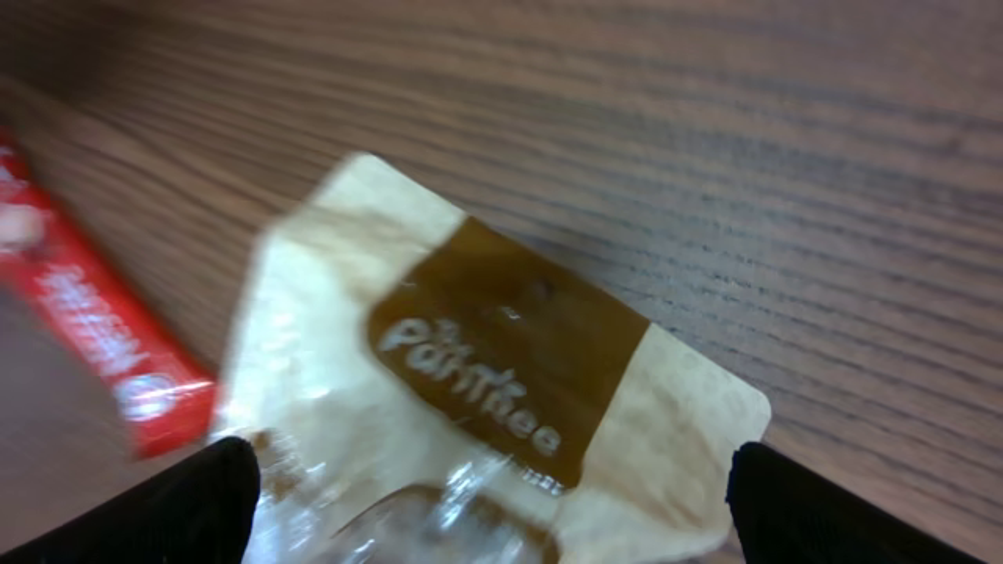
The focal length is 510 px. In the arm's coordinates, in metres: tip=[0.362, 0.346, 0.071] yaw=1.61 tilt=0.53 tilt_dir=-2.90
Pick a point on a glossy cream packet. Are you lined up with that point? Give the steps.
Glossy cream packet: at (544, 384)
Going straight down, the gripper lands at: (517, 421)
Offset right in the image ≈ 0.007 m
Offset up in the image ≈ 0.010 m
Image right, in the arm's axes = (cos(yaw), sin(yaw)) = (cos(1.61), sin(1.61)) = (-0.039, 0.999)
Image up, in the arm's axes = (-sin(yaw), cos(yaw)) = (-0.999, -0.039)
Move = offset right × image right + offset up × image up = 0.007 × (-0.039, 0.999) + 0.010 × (-0.999, -0.039) = (-0.010, 0.007) m
Target = tip + move = (0.362, 0.346) + (-0.010, 0.007) = (0.352, 0.353) m
Length of the move = √((-0.010)² + 0.007²) = 0.012 m
Lined up (within 0.02 m)? 0.012 < 0.02, so yes
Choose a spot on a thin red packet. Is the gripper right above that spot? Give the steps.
Thin red packet: at (60, 276)
Going straight down, the gripper lands at: (517, 421)
Offset right in the image ≈ -0.163 m
Offset up in the image ≈ 0.042 m
Image right, in the arm's axes = (cos(yaw), sin(yaw)) = (cos(1.61), sin(1.61)) = (-0.039, 0.999)
Image up, in the arm's axes = (-sin(yaw), cos(yaw)) = (-0.999, -0.039)
Move = offset right × image right + offset up × image up = -0.163 × (-0.039, 0.999) + 0.042 × (-0.999, -0.039) = (-0.036, -0.164) m
Target = tip + move = (0.362, 0.346) + (-0.036, -0.164) = (0.326, 0.182) m
Length of the move = √((-0.036)² + (-0.164)²) = 0.168 m
Lined up (within 0.02 m)? 0.168 ≥ 0.02, so no
